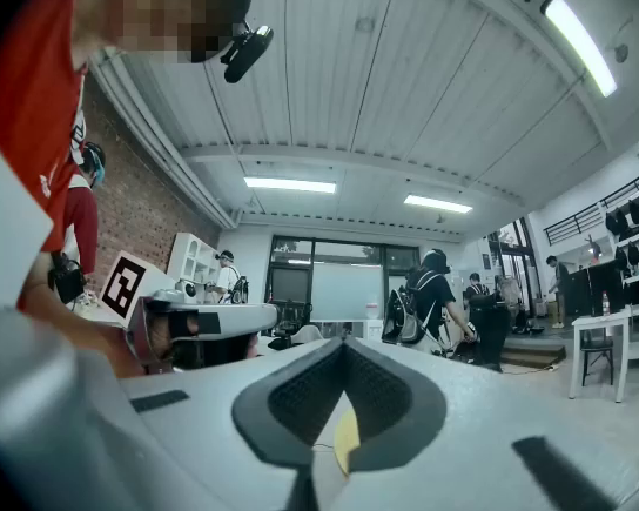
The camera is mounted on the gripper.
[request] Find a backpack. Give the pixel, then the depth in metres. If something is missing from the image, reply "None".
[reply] (411, 322), 1.11 meters
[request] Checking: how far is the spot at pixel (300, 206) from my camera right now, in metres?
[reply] 3.67
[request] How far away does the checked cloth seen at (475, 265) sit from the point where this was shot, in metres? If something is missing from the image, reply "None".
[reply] None
